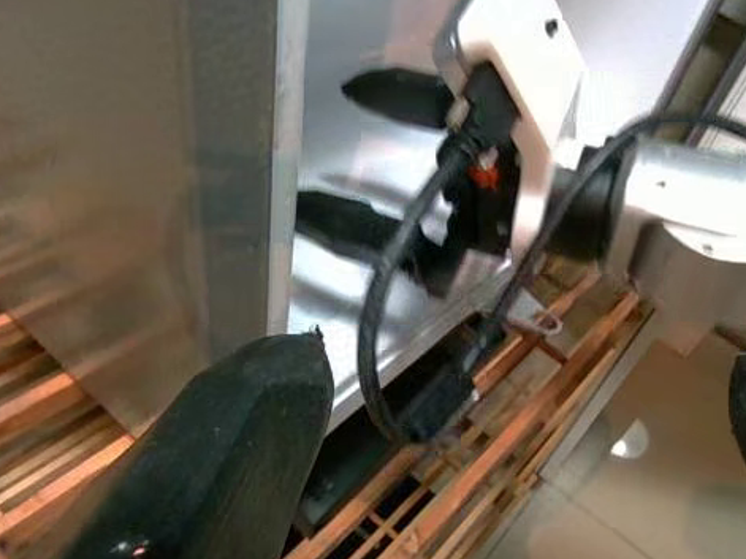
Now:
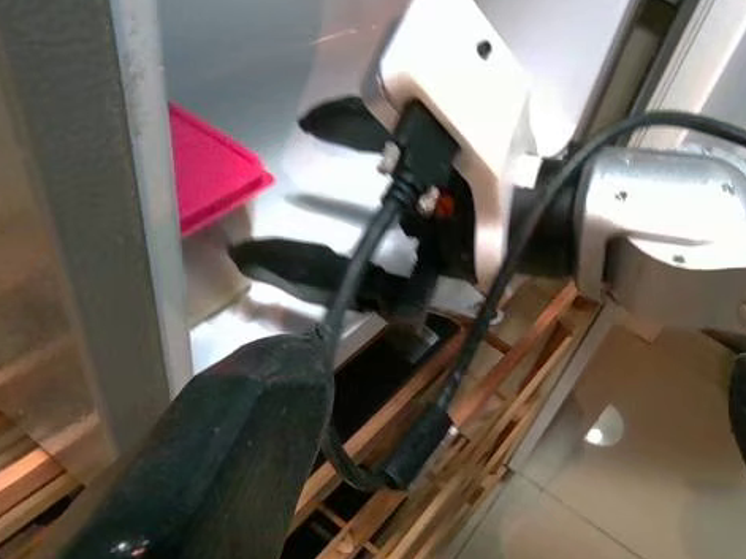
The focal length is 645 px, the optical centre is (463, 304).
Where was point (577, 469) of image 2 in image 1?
[602, 479]
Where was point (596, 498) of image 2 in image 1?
[624, 510]
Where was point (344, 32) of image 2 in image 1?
[410, 40]
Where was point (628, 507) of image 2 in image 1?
[656, 521]
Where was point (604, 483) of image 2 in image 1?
[633, 496]
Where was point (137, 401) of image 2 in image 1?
hidden
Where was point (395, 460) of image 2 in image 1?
moved
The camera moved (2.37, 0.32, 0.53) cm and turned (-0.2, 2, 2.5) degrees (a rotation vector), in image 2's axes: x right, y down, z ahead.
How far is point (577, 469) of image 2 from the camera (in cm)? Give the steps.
Match in image 1: (602, 479)
Lens distortion: small
With the camera's turn undone = (602, 479) rotated by (0.2, -2, -2.5) degrees = (586, 470)
Shift in x = 586 - 577 = 9 px, too small to triangulate
Depth ≈ 106.4 cm
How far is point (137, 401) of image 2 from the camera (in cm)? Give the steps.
Match in image 1: hidden, so can't triangulate
Depth ≈ 18.6 cm
